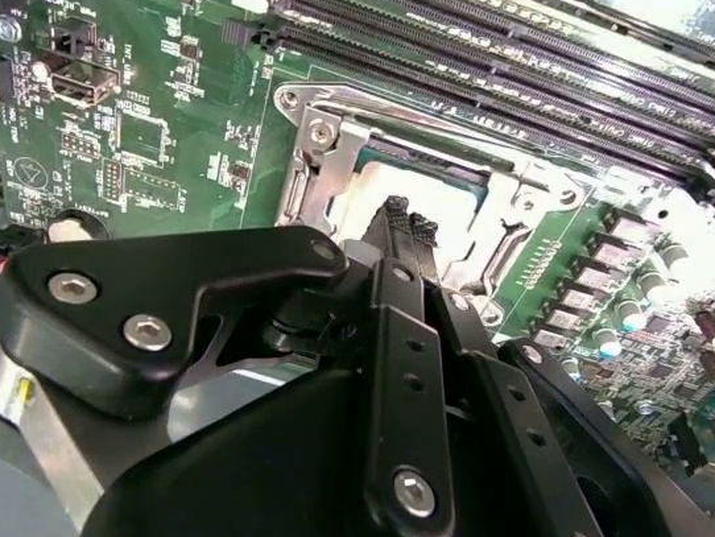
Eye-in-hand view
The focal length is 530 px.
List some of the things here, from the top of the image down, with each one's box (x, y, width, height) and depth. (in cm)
- black memory slot: [294, 4, 409, 161]; 15.1 cm
- black memory slot: [276, 22, 427, 164]; 15.6 cm
- cylindrical capacitor: [660, 244, 30, 37]; 17.2 cm
- cylindrical capacitor: [637, 272, 32, 31]; 17.8 cm
- cylindrical capacitor: [615, 300, 33, 32]; 18.6 cm
- cylindrical capacitor: [594, 329, 29, 30]; 19.5 cm
- cylindrical capacitor: [561, 358, 19, 23]; 20.8 cm

